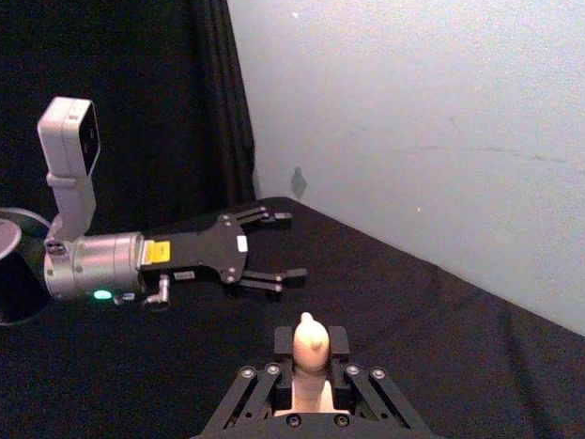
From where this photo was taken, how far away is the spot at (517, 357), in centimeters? about 35.6 centimeters
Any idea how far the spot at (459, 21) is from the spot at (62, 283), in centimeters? about 47.4 centimeters
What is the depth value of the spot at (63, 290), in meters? about 0.309 meters
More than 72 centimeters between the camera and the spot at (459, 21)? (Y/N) N
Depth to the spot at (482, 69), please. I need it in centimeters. about 39.7 centimeters
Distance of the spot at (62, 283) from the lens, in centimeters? about 30.6 centimeters
